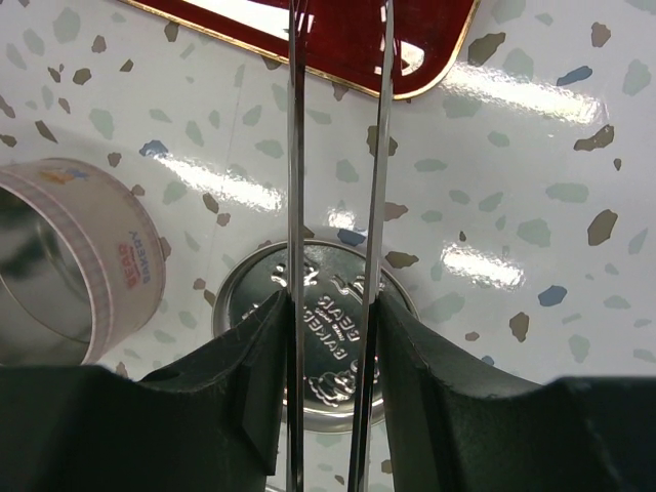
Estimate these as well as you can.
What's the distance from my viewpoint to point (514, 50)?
19.8 centimeters
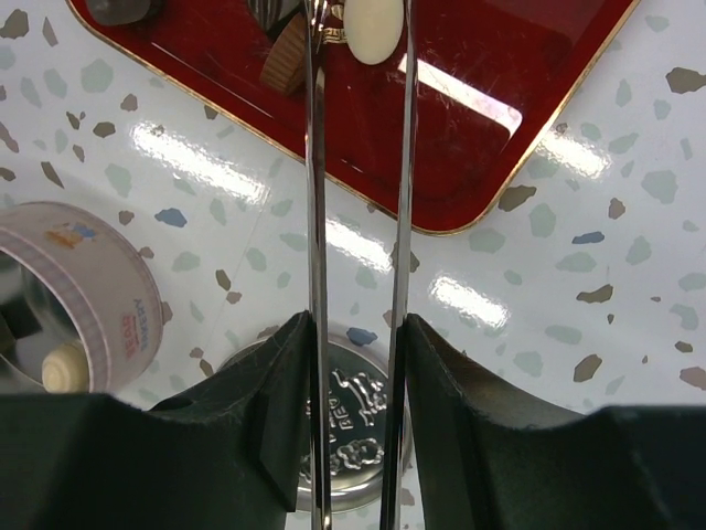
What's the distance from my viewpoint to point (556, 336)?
25.3 centimeters
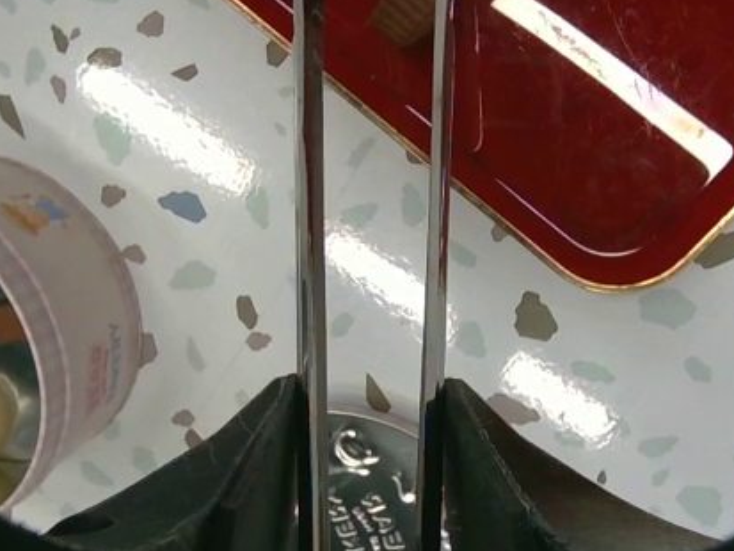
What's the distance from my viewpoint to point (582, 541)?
6.4 centimeters
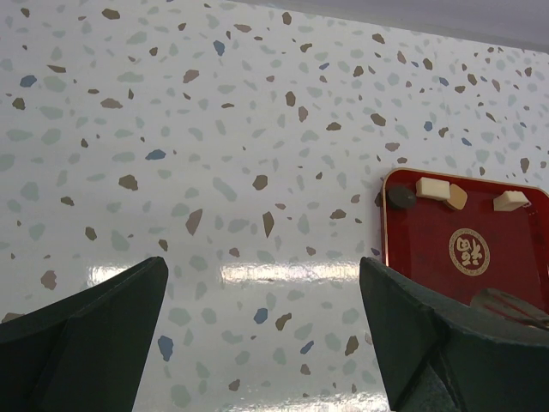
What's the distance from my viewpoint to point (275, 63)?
40.3 centimeters
